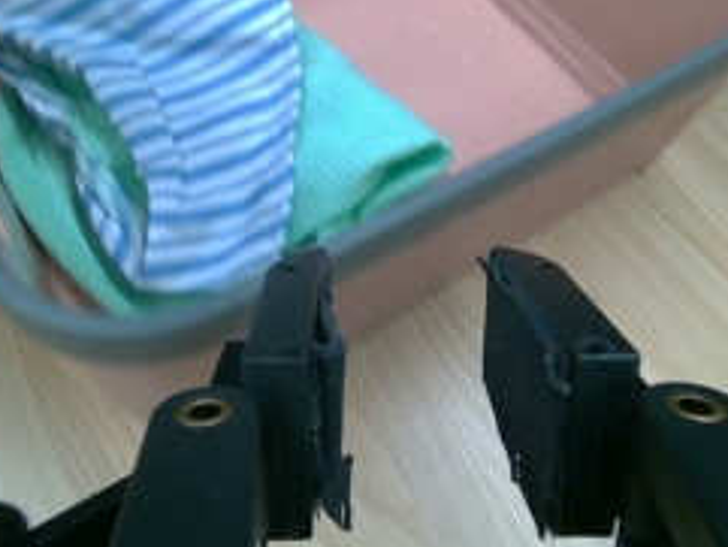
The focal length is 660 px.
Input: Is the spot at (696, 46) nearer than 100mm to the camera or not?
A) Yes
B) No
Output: B
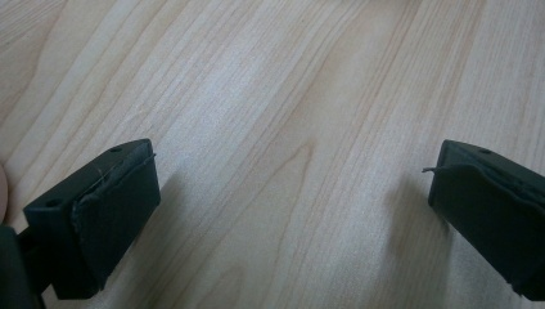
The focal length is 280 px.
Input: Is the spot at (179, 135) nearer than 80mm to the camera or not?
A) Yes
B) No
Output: B
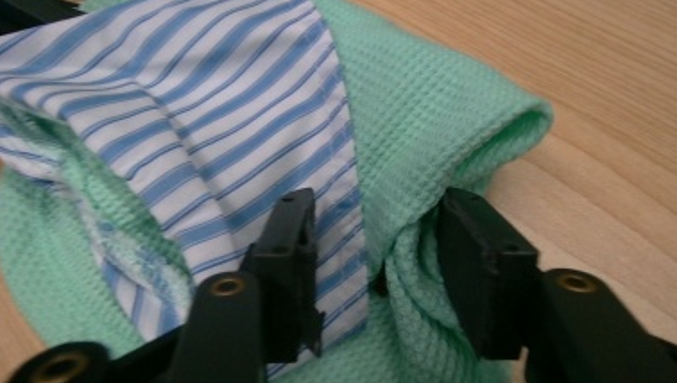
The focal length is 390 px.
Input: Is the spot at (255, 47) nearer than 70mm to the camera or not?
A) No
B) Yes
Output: A
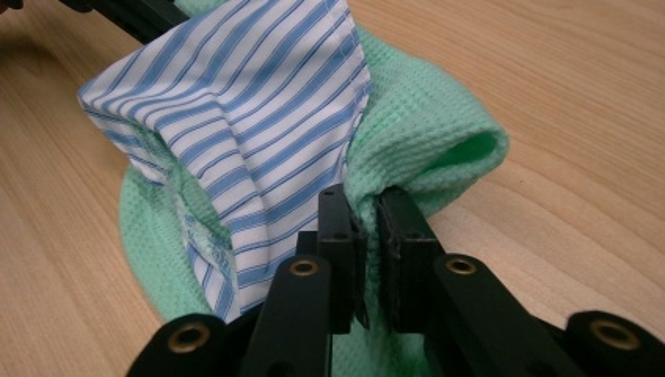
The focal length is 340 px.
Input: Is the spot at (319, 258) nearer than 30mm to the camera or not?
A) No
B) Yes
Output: A
